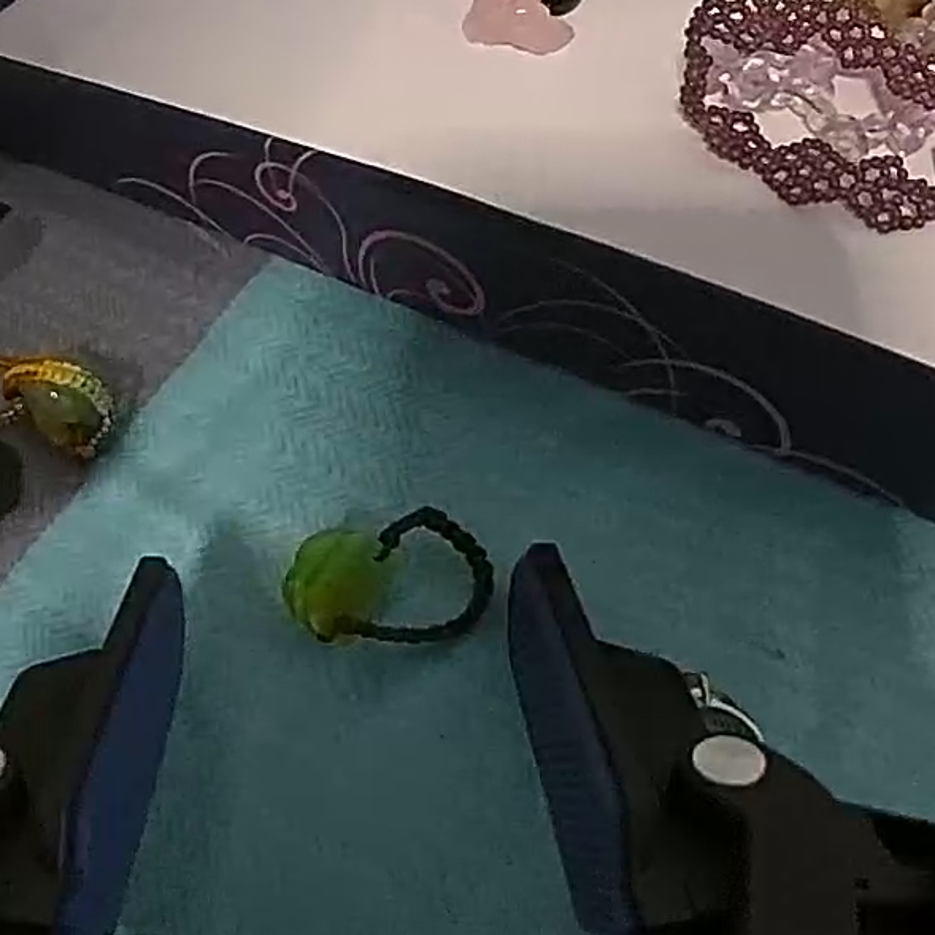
> A laser rangefinder at the camera fires one pulse that strikes both the green bead located at x=338, y=572 and the pink charm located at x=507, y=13. Does the reflection off the green bead located at x=338, y=572 come back earlier?
yes
> Someone says the pink charm is farther from the camera than the green bead located at x=338, y=572. Are they right?
yes
> If the image is rotated 180 degrees, which side of the pink charm does the green bead located at x=338, y=572 end up on: left or right?
right
> If a tool sweeps the green bead located at x=338, y=572 rightward in the camera image, does the green bead located at x=338, y=572 get closer to the pink charm?
yes
